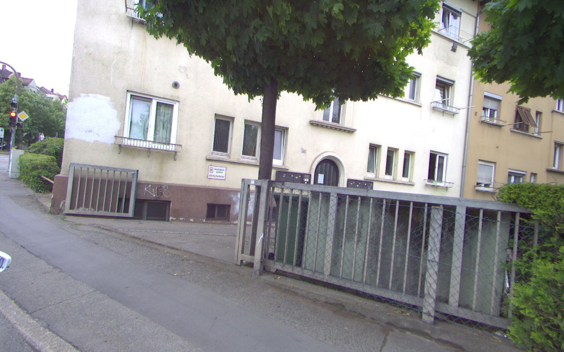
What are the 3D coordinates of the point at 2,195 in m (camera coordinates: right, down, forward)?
(-7.34, 0.30, 7.58)

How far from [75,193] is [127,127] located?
187 centimetres

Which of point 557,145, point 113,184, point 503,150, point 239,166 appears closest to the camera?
point 113,184

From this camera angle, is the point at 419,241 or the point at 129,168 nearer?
the point at 419,241

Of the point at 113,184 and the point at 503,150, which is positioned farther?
the point at 503,150

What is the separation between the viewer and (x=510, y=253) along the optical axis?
2751mm

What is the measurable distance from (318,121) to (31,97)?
2520 inches

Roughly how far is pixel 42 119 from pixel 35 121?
2.17m

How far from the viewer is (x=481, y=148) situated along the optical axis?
42.1 feet

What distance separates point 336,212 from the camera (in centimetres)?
344

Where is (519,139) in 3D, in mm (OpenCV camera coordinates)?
(11195, -2020, 13762)

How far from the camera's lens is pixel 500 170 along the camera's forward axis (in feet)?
43.7

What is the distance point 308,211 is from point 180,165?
15.8 ft

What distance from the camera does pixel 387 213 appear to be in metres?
3.23

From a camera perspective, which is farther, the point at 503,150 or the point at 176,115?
the point at 503,150

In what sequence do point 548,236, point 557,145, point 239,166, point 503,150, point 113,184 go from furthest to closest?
point 557,145, point 503,150, point 239,166, point 113,184, point 548,236

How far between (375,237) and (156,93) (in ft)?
21.2

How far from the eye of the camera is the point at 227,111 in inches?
318

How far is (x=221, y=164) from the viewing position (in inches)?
317

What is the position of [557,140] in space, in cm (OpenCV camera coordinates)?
(1391, -211, 1470)

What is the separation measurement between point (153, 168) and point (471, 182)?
41.5 feet

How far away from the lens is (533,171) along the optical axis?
46.6ft

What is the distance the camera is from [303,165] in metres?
9.14
